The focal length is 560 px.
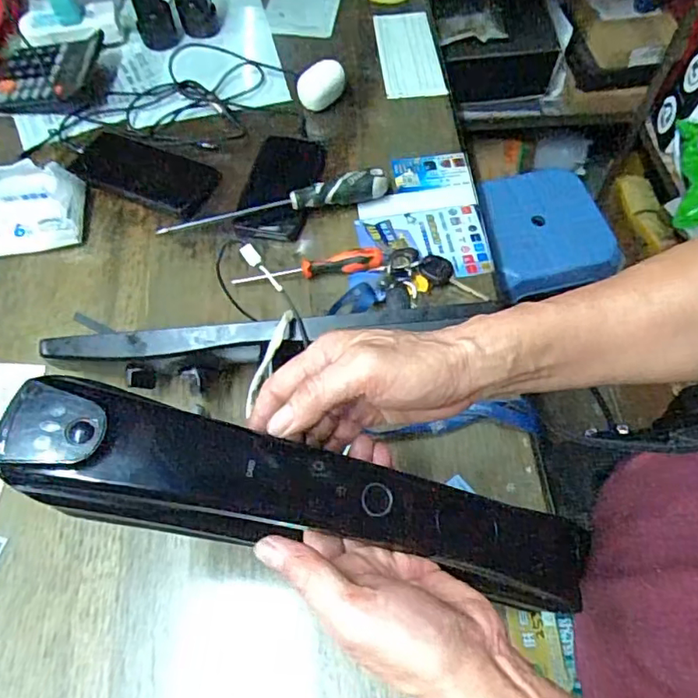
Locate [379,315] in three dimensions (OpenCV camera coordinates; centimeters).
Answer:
(2.7, -2.8, 48.4)

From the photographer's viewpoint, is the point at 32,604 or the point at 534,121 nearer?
the point at 32,604

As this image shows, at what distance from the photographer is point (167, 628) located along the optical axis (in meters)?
0.447

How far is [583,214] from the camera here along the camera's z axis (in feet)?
3.591

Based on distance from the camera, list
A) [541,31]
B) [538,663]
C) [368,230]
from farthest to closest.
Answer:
[541,31] > [368,230] > [538,663]

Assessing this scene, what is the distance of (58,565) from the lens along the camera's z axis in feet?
1.579

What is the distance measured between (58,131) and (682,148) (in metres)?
1.062

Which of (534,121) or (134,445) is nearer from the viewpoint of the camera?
(134,445)

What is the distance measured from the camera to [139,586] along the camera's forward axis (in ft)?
1.526

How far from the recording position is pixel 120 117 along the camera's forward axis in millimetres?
773

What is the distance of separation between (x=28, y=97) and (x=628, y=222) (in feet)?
3.871

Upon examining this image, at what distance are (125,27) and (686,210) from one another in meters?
0.997

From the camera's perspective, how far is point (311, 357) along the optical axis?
0.330 m

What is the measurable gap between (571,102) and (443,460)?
930 millimetres

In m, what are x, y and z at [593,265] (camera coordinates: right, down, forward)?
(0.462, -0.158, 1.047)

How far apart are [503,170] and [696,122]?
36.9 cm

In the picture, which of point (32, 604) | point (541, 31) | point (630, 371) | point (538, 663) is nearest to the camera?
point (630, 371)

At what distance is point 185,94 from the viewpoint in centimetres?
75.6

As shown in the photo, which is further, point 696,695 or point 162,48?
point 162,48

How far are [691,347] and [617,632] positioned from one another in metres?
0.170

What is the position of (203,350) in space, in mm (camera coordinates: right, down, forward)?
(-126, 1, 490)

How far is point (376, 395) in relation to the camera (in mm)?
292

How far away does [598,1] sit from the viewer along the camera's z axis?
1.054 m
